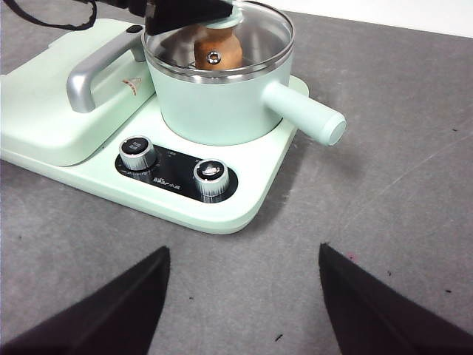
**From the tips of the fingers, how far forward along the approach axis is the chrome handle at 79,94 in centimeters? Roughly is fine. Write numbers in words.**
Twenty-four centimetres.

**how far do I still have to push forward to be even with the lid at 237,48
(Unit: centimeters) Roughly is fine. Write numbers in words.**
Twenty-eight centimetres.

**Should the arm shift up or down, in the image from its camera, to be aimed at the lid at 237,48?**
Up.

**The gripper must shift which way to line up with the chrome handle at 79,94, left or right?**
Left.

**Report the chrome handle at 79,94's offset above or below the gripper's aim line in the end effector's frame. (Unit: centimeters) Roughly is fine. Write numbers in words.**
Up by three centimetres.

